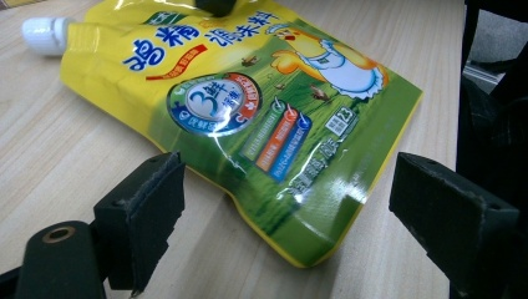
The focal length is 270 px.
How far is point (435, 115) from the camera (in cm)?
17.0
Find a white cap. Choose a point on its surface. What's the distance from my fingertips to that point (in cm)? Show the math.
Where the fingertips would meet: at (288, 165), depth ≈ 11.2 cm
White cap: at (44, 34), depth ≈ 14.6 cm
Ahead = object depth - fingertip depth = 14.6 - 11.2 = 3.4 cm
Right of the fingertips ≈ -13.0 cm
Down from the fingertips ≈ -6.9 cm
Total distance = sqrt(ahead^2 + right^2 + down^2) = sqrt(3.4^2 + (-13.0)^2 + (-6.9)^2) = 15.1 cm
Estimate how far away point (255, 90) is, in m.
0.131
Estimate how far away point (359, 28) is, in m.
0.205
